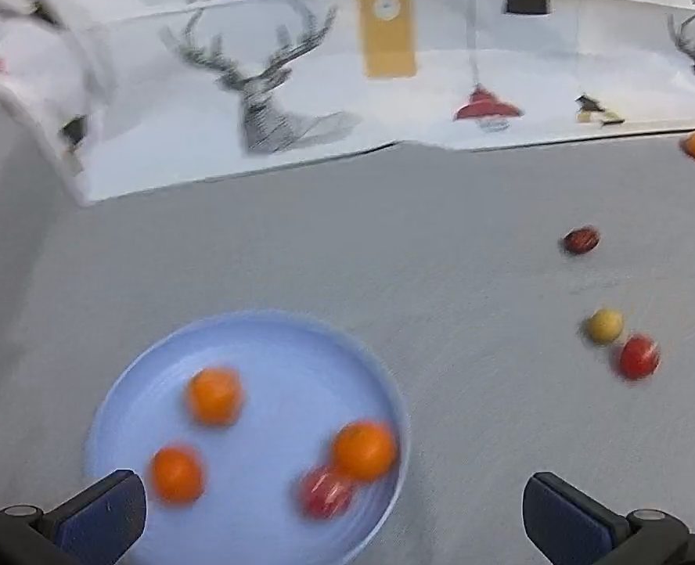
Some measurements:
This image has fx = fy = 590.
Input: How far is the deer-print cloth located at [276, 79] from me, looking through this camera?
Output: 24.3 in.
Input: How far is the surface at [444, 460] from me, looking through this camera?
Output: 13.8 in.
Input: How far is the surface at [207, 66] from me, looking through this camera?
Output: 23.6 in.
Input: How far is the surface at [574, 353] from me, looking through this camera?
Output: 16.0 in.
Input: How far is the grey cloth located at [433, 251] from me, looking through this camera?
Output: 19.0 in.
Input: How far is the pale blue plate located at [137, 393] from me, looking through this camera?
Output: 14.5 in.
